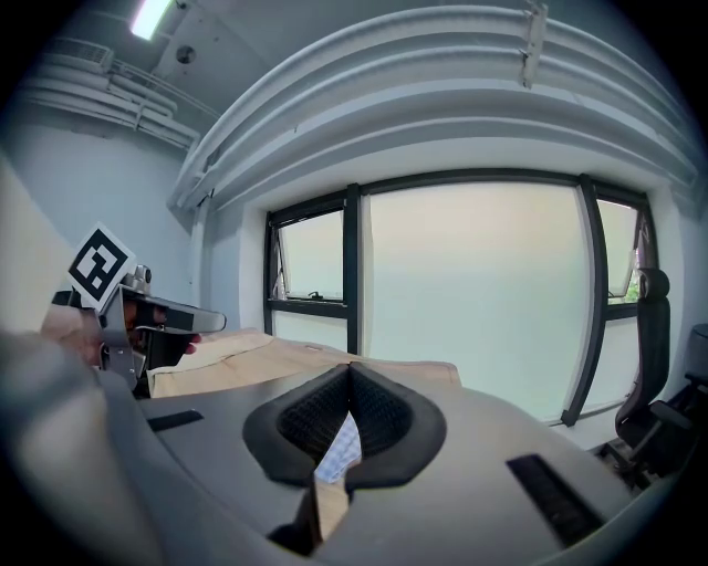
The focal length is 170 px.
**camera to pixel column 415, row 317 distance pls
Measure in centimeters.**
~102.3 cm

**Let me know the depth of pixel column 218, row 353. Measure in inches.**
~26.2 in

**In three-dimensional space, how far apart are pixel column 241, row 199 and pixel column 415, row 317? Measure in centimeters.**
~178.0 cm

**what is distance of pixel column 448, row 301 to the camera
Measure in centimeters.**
~93.8 cm

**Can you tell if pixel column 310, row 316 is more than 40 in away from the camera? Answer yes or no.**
Yes

